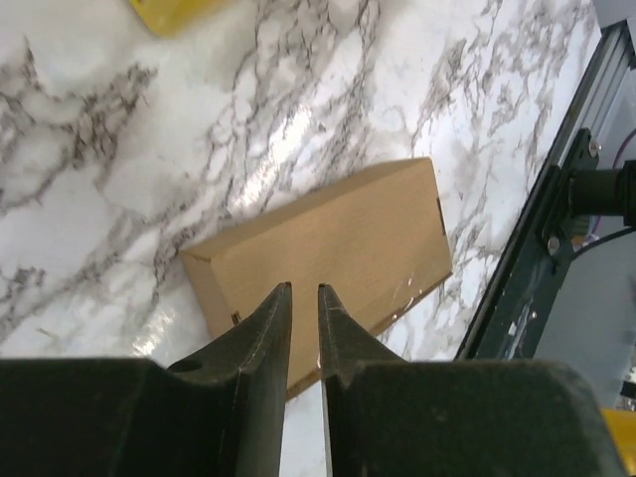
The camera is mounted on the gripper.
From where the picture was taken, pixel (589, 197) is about 50 cm away.
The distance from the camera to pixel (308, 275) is 23 cm.
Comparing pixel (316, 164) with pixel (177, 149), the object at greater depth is pixel (316, 164).
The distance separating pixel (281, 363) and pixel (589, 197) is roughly 54 cm.
